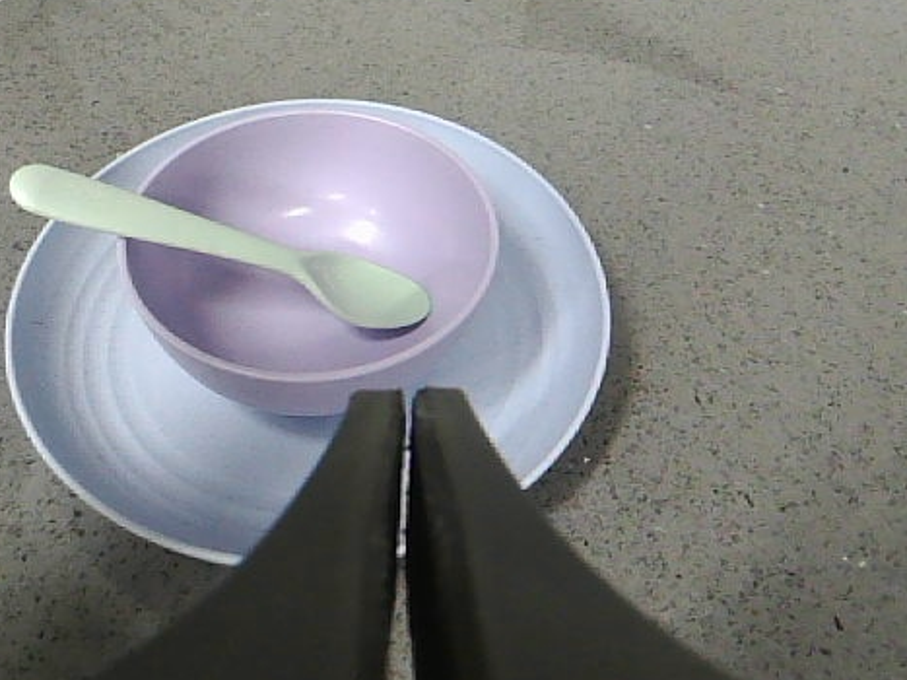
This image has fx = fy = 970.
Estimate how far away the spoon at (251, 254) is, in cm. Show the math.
True span ~ 15.7 cm
Edge pixels: (17, 173), (426, 315)
Span in pixels = sqrt((426 - 17)**2 + (315 - 173)**2) = 433 px
Distance = focal length * true span / span in pixels = 970 * 15.7 / 433 = 35.2 cm
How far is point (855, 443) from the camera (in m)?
0.366
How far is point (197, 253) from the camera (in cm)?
38.4
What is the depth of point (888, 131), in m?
0.500
